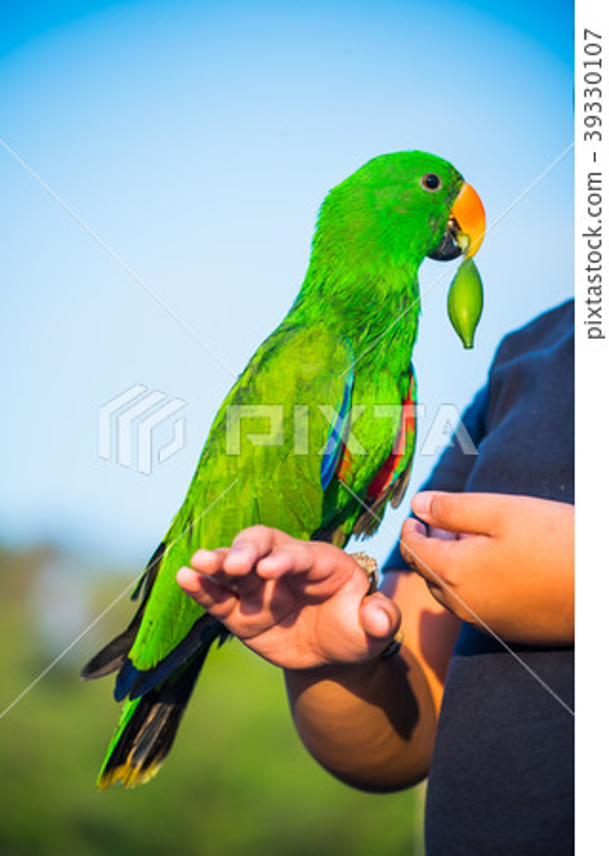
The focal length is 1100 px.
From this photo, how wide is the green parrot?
9.7 centimeters
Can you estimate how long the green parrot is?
35.0 centimeters
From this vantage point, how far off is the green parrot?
53.1 centimeters
